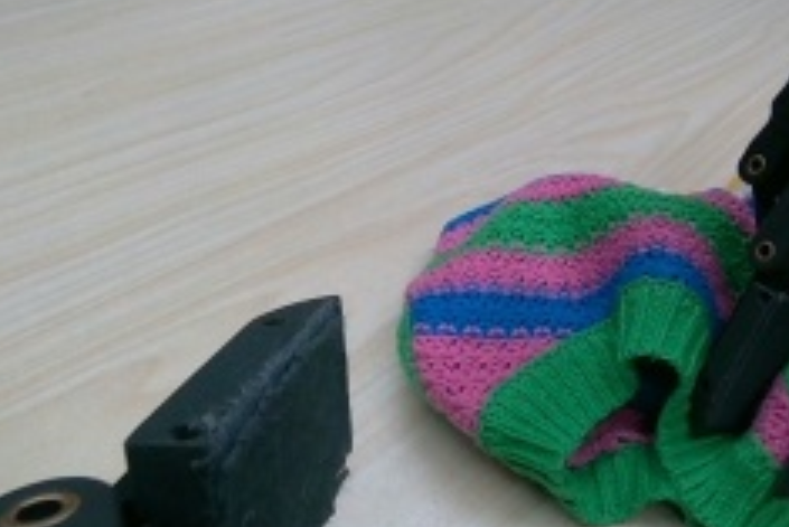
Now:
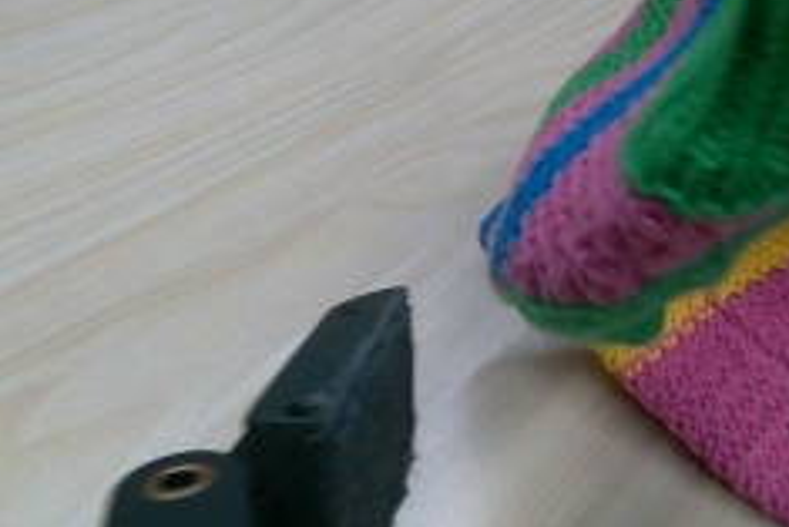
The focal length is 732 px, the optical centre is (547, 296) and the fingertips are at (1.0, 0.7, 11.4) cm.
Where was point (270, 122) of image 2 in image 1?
[413, 136]
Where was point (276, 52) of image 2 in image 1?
[416, 87]
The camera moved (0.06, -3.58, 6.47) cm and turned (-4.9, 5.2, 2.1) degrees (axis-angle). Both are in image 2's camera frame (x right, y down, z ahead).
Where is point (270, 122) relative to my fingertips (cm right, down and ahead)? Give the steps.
In image 1: (413, 136)
Lens distortion: small
Corrected for the turn = (413, 136) rotated by (4.9, -5.2, -2.1) degrees = (332, 71)
Disparity in x = 332 - 270 = 62 px
Pixels from centre = 332 - 547 = -215 px
Depth = (focal length * move right - pixels from centre * move ahead) / disparity = (732 * 0.06 - (-215) * 6.47) / 62 = (43.92 - (-1391.05)) / 62 = 1434.97 / 62 = 23.1 cm
Right of the camera = (x - centre x) * depth / focal length = (270 - 547) * 23.1 / 732 = -8.7 cm
Down from the camera = (y - centre y) * depth / focal length = (122 - 296) * 23.1 / 732 = -5.5 cm
Offset = (right, down, depth) - fingertips = (-8.7, -5.5, 23.1) - (1.0, 0.7, 11.4) = (-9.7, -6.2, 11.7) cm
Would closing now pinch that exact spot? no
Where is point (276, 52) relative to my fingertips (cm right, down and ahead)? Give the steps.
In image 1: (416, 87)
Lens distortion: small
Corrected for the turn = (416, 87) rotated by (4.9, -5.2, -2.1) degrees = (332, 19)
Disparity in x = 332 - 276 = 56 px
Pixels from centre = 332 - 547 = -215 px
Depth = (focal length * move right - pixels from centre * move ahead) / disparity = (732 * 0.06 - (-215) * 6.47) / 56 = (43.92 - (-1391.05)) / 56 = 1434.97 / 56 = 25.6 cm
Right of the camera = (x - centre x) * depth / focal length = (276 - 547) * 25.6 / 732 = -9.5 cm
Down from the camera = (y - centre y) * depth / focal length = (52 - 296) * 25.6 / 732 = -8.5 cm
Offset = (right, down, depth) - fingertips = (-9.5, -8.5, 25.6) - (1.0, 0.7, 11.4) = (-10.5, -9.2, 14.2) cm
Would closing now pinch that exact spot? no
